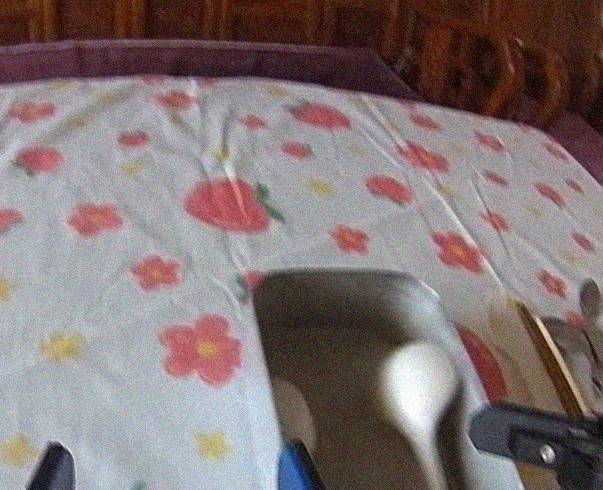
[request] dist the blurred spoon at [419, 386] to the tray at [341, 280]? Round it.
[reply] Approximately 8 centimetres
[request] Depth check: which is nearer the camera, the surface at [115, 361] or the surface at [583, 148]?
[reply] The surface at [115, 361]
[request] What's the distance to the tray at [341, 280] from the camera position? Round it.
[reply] Approximately 31 centimetres
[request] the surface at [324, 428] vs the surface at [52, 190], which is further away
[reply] The surface at [52, 190]
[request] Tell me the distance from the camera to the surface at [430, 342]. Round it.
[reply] Approximately 31 centimetres
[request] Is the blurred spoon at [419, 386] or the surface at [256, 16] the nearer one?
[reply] The blurred spoon at [419, 386]
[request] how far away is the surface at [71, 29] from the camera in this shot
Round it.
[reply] Approximately 110 centimetres
